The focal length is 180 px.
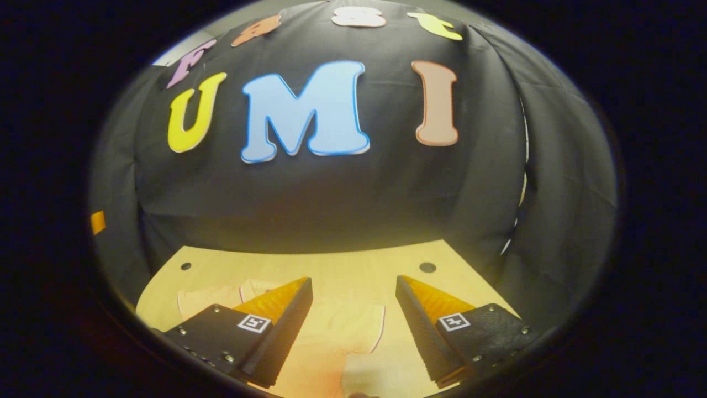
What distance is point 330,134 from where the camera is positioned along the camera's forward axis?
38.9cm

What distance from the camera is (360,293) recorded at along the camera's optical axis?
1.419 ft

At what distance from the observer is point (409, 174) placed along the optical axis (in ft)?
1.534

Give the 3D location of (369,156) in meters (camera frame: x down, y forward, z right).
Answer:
(-0.170, 0.432, 0.050)

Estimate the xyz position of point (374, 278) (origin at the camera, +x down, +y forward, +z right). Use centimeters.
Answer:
(19.9, 48.6, 7.2)

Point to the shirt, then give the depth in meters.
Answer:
[331, 331], 0.311 meters

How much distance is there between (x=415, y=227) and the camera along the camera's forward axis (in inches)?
22.27

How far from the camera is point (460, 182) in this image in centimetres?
48.5

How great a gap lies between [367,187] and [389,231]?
0.184 meters

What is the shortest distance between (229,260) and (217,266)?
5.6cm

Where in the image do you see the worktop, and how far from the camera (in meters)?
(353, 265), 0.542 meters

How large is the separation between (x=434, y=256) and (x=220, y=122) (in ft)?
2.702

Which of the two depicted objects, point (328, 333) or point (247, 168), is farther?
point (247, 168)

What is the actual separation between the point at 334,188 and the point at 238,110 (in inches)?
14.56

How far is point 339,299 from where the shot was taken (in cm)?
41.4

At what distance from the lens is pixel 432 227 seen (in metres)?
0.572

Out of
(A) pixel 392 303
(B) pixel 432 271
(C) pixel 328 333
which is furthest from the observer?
(B) pixel 432 271

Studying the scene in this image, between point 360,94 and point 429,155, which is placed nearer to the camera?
point 360,94

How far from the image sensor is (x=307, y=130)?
379mm
